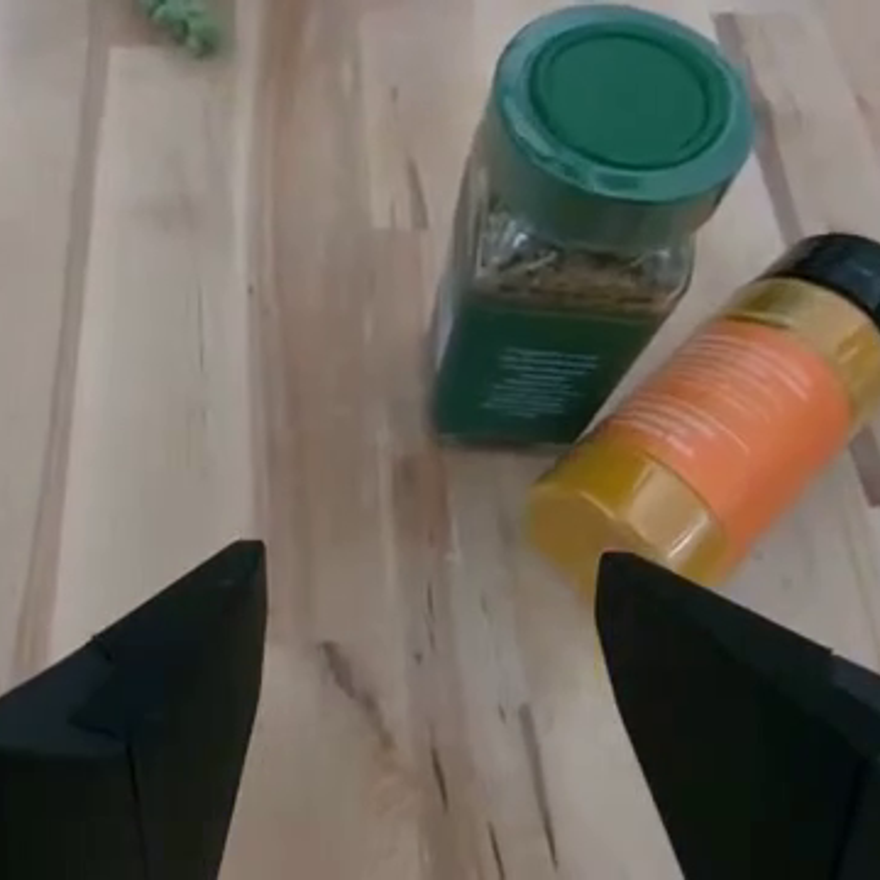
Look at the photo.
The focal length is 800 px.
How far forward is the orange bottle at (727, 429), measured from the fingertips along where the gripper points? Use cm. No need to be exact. I'd say 7 cm.
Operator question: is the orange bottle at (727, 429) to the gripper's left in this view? no
